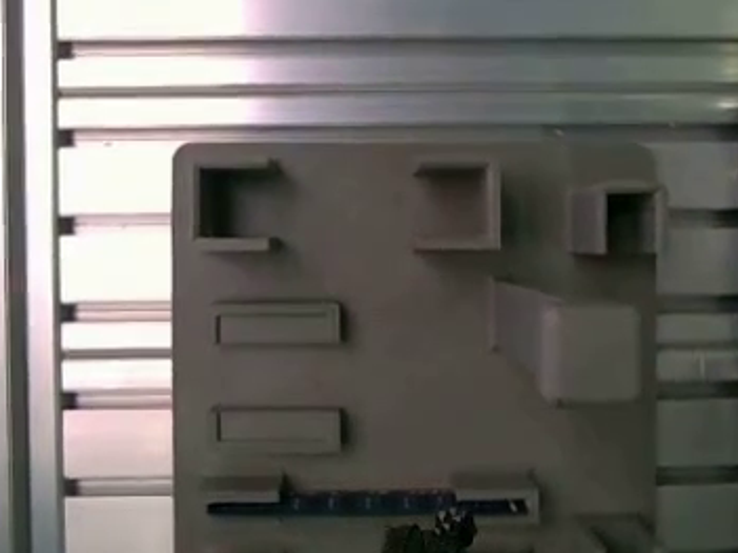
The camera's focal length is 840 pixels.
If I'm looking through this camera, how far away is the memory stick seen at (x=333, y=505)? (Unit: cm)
~36.9 cm
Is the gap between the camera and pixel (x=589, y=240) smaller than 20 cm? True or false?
false
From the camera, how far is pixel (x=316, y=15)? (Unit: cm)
~37.5 cm
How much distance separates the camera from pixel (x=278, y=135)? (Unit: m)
~0.378 m
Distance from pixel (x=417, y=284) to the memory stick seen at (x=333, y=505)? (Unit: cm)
~10.3 cm
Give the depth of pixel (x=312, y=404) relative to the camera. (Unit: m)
~0.375 m
